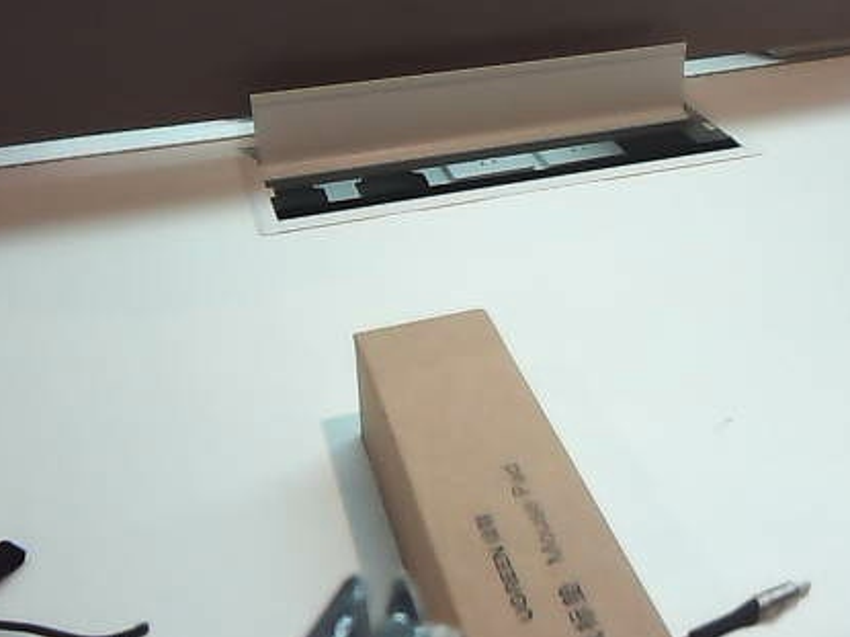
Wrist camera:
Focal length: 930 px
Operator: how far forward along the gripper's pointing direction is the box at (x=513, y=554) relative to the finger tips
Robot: 17.0 centimeters
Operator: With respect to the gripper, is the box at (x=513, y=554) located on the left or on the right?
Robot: Right
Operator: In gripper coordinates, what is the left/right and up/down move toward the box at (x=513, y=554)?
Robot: 2.4 centimeters right, then 18.4 centimeters down
